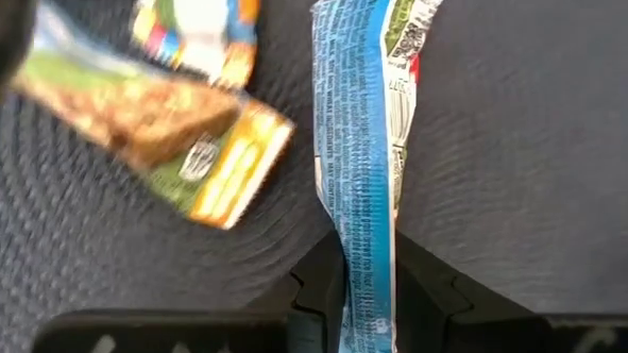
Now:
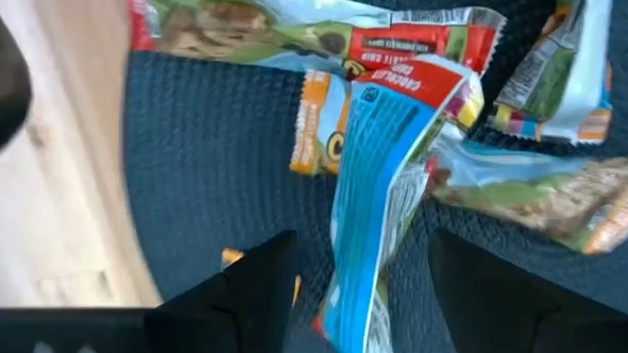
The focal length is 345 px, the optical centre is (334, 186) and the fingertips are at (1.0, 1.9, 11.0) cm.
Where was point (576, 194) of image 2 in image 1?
[147, 108]
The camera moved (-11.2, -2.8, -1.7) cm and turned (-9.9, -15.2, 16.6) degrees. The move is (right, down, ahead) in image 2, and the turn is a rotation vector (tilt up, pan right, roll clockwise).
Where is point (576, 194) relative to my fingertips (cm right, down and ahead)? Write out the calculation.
Match in image 1: (147, 108)
Lens distortion: small
Without the rotation = (147, 108) rotated by (9.9, 15.2, -16.6) degrees = (226, 96)
Parallax in x = 226 − 576 = -350 px
Pixels from centre = 226 − 334 = -108 px
Depth = (focal length × move right − pixels from centre × move ahead) / parallax = (345 × (-11.2) − (-108) × (-1.7)) / (-350) = (-3864 − 183.6) / (-350) = -4047.6 / (-350) = 11.6 cm
Right of the camera ≈ 8.3 cm
Down from the camera ≈ 0.2 cm
From the fingertips = (right, down, depth) − fingertips = (8.3, 0.2, 11.6) − (1.0, 1.9, 11.0) = (7.3, -1.7, 0.6) cm
If I closed now, would that point be between the fingertips? no
